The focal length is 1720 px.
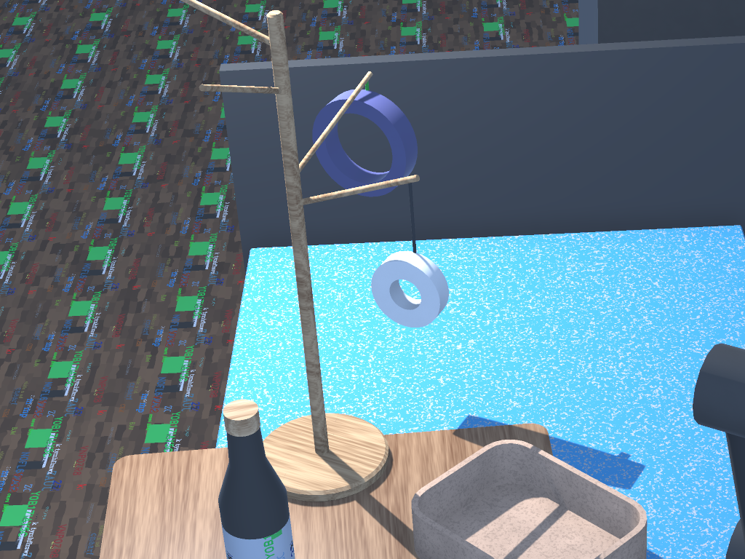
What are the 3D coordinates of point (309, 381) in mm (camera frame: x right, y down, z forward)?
(-62, 100, 1694)

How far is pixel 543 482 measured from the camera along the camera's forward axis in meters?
1.67

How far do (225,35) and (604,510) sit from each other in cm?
365.5

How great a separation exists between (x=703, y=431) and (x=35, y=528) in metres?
1.75

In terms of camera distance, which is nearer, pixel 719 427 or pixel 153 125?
pixel 719 427

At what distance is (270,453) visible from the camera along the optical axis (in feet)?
5.74

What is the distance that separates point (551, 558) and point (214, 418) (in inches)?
74.93

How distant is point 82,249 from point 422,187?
6.937 ft

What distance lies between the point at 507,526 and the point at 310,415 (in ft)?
0.88

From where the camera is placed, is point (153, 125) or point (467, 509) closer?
point (467, 509)

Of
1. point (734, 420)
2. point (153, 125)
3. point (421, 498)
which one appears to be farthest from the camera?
point (153, 125)

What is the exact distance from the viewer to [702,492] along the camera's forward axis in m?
1.67

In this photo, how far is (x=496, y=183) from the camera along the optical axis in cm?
207.6

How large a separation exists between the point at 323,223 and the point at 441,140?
0.605 feet

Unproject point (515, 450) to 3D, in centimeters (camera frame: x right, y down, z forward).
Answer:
(13.9, 16.6, 167.4)

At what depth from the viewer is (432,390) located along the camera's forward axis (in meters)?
1.85

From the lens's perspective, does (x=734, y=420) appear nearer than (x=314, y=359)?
Yes

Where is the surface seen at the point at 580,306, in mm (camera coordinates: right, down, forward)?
(238, 30, 1968)

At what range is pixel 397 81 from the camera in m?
2.01

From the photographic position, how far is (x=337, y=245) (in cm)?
212.4

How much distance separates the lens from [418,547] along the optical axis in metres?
1.61

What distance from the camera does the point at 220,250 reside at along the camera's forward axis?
4.01 m

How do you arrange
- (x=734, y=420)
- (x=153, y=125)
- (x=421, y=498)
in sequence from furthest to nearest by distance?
(x=153, y=125) > (x=421, y=498) > (x=734, y=420)
